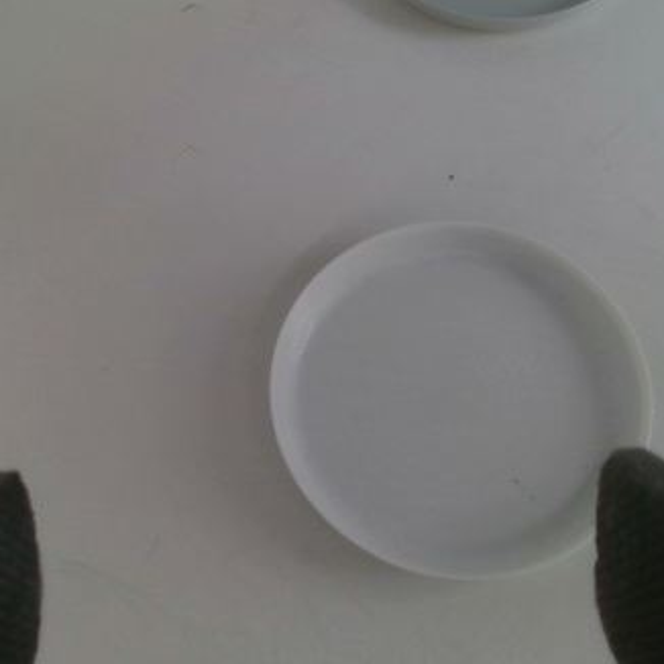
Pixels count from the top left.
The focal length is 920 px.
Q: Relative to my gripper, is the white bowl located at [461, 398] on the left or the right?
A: right
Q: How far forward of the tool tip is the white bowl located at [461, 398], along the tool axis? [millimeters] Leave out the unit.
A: 311
